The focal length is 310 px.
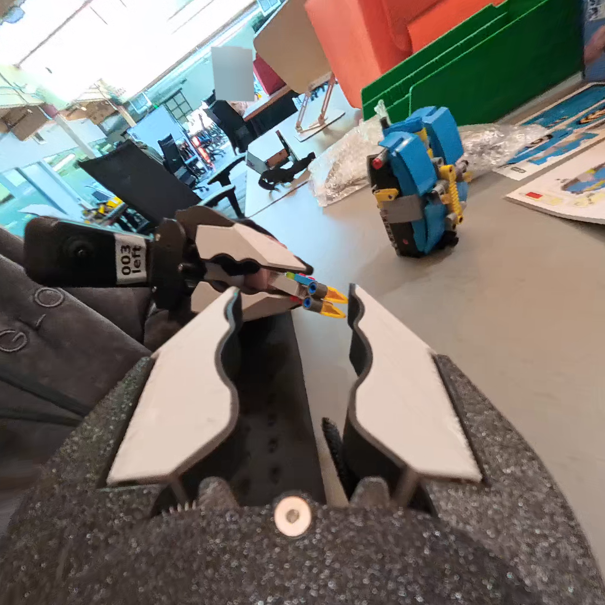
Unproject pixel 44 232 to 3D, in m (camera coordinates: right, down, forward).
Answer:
(-0.158, -0.042, 0.187)

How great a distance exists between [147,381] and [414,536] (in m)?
0.07

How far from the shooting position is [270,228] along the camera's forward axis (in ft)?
2.00

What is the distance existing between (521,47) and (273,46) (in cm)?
89.9

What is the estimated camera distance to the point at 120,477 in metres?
0.06

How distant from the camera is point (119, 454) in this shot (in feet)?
0.21

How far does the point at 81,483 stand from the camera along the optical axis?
0.06 m

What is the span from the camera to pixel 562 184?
295mm

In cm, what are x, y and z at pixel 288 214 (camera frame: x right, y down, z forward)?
(-3.0, -17.2, 61.6)

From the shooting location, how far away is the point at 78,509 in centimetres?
5.3

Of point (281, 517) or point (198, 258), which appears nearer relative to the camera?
point (281, 517)

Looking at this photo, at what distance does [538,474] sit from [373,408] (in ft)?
0.11

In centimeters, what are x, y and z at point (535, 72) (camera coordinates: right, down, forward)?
(31.3, -30.8, 43.9)

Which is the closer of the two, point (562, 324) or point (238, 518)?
point (238, 518)

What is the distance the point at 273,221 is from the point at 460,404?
0.59 m

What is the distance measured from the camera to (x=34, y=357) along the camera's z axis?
253 millimetres

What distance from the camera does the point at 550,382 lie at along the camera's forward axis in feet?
0.60

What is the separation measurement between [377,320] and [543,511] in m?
0.07

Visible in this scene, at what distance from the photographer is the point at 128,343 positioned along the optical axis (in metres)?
0.33

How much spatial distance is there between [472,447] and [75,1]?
6.59 m
